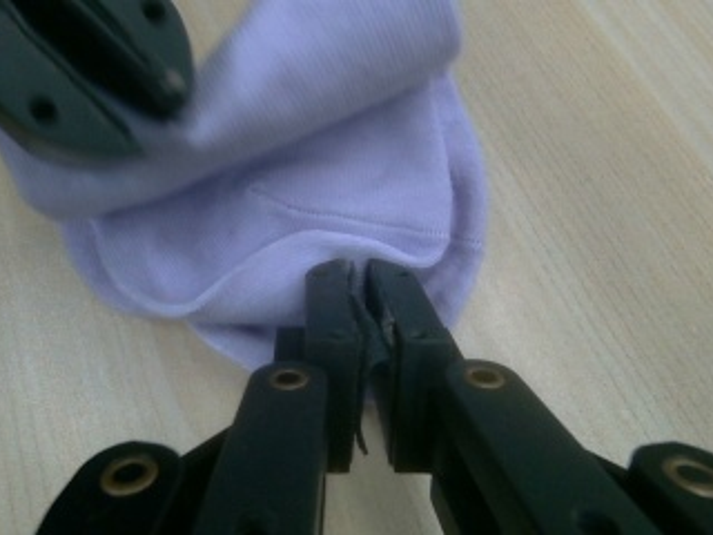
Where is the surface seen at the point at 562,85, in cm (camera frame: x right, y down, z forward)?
(5.5, -4.9, 13.6)

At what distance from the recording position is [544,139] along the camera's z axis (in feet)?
0.43

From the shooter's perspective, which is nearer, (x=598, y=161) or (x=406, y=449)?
(x=406, y=449)

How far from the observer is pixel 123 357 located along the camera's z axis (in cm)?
11.1

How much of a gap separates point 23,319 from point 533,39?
0.509ft

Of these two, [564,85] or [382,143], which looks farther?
[564,85]

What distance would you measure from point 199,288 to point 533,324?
0.08 metres

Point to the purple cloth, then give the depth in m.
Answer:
(342, 190), 0.100 m

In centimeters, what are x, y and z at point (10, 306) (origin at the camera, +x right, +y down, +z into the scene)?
(-8.7, 1.0, 11.3)

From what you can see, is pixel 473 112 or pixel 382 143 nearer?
pixel 382 143

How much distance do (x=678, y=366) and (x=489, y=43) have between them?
9.5cm

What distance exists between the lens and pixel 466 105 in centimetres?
13.3

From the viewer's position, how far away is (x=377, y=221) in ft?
0.33

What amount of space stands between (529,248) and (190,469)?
0.10m

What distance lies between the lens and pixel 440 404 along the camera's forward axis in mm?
62

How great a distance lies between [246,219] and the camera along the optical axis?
9.8 centimetres

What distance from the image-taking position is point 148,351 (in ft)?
0.37

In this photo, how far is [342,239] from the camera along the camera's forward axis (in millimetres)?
98
